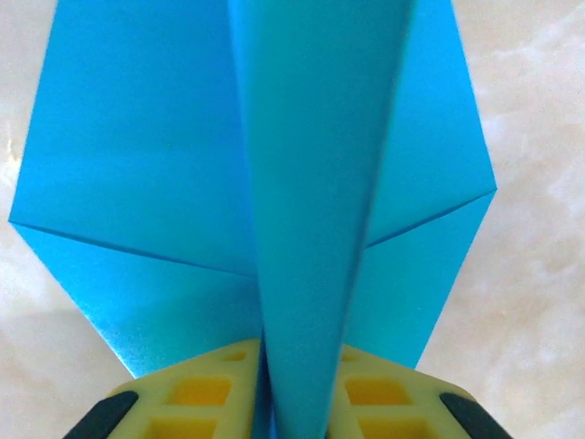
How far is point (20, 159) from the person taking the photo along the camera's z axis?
7.4cm

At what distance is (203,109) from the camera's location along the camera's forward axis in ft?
0.25

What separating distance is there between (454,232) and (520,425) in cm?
7.0

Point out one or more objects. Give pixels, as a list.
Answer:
- paper plane [310,180]

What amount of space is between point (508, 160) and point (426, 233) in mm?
28

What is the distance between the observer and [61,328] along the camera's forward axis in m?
0.08

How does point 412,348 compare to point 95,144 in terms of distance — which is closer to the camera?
point 95,144

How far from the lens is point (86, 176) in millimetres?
75

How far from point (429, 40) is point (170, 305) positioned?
0.08m

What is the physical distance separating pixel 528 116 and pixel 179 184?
84 mm

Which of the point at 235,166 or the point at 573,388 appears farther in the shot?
the point at 573,388

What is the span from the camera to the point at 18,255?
0.256 feet

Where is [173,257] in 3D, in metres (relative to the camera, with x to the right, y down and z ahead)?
(-0.026, 0.008, 0.080)

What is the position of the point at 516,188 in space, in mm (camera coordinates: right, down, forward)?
(56, -8, 93)

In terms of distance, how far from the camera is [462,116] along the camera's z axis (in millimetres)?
84

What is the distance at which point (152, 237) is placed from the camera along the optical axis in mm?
78

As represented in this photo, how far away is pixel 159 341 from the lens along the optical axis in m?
0.08
